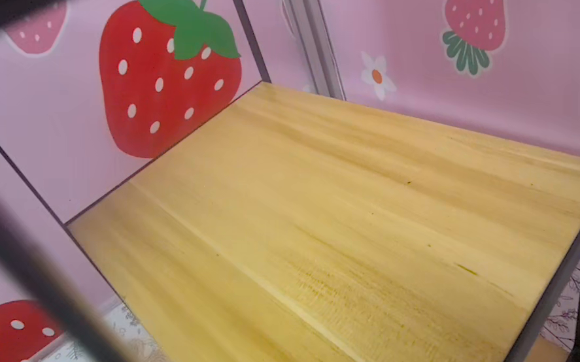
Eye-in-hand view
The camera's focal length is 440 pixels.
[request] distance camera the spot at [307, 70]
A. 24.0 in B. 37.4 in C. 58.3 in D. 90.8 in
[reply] A
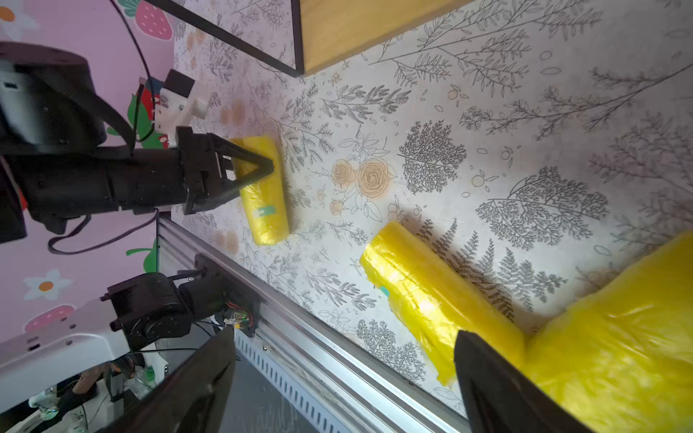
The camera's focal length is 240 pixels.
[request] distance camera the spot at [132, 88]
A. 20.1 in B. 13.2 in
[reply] A
